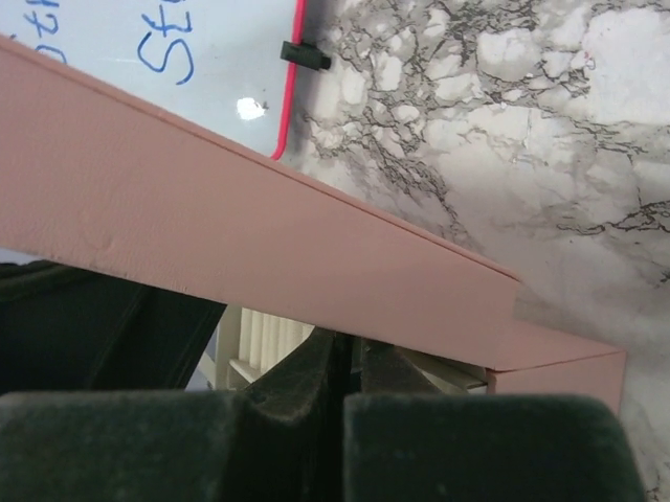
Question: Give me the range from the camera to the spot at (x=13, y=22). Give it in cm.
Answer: Roughly 39.3 centimeters.

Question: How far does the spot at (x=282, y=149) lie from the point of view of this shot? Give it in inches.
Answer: Somewhere near 15.0 inches.

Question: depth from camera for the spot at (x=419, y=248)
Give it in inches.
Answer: I'd say 4.1 inches.

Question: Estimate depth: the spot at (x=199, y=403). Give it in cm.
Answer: Depth: 3.4 centimeters.

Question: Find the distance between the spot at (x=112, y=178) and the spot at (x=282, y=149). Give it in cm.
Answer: Straight line: 31.3 centimeters.

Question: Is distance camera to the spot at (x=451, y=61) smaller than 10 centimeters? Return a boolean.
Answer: False

